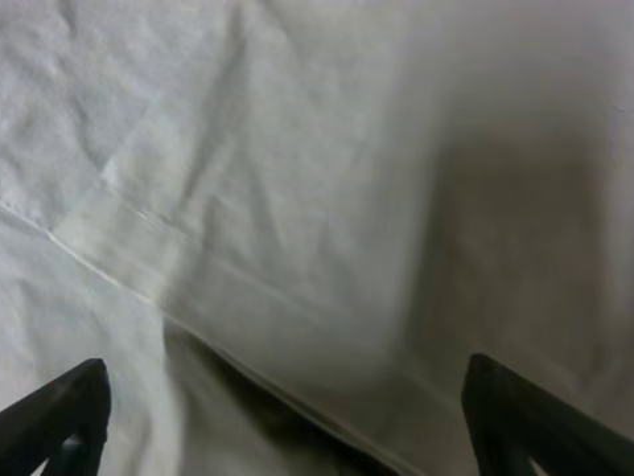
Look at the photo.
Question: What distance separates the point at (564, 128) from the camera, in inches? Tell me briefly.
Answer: Its depth is about 6.1 inches.

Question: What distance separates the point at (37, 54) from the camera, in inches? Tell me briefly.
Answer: Its depth is about 4.7 inches.

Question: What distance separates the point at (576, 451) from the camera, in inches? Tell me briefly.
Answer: Its depth is about 2.5 inches.

